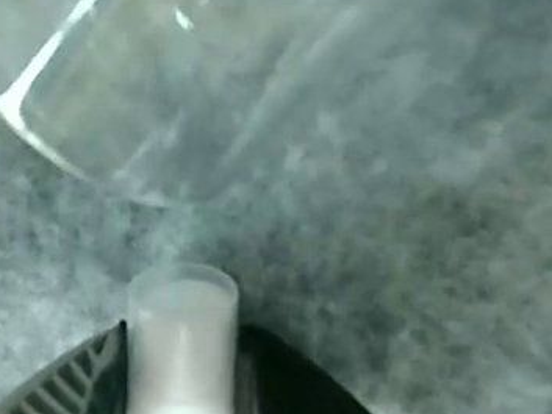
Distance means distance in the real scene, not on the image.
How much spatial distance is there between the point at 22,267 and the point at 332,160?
67 millimetres

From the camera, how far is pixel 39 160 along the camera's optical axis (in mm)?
128

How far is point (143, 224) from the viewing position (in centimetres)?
12.8

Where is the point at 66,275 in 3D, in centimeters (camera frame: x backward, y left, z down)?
(-13.6, 4.1, 1.4)

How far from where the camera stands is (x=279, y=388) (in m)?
0.107

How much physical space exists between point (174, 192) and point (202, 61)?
24mm

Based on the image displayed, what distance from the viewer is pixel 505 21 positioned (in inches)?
4.03

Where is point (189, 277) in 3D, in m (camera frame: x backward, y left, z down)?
(-0.120, 0.015, 0.012)

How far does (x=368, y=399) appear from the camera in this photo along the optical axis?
0.420 feet

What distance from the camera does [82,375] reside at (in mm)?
108

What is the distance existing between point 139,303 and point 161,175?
0.023 m

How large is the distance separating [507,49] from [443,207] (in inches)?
0.97

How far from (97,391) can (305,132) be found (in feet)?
0.172

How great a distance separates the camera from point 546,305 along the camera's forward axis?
114 mm

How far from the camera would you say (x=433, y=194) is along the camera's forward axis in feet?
0.370

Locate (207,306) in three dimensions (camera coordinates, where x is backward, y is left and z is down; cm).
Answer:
(-11.5, 1.1, 1.7)

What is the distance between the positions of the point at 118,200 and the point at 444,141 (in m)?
0.057

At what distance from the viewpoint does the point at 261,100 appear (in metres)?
0.114
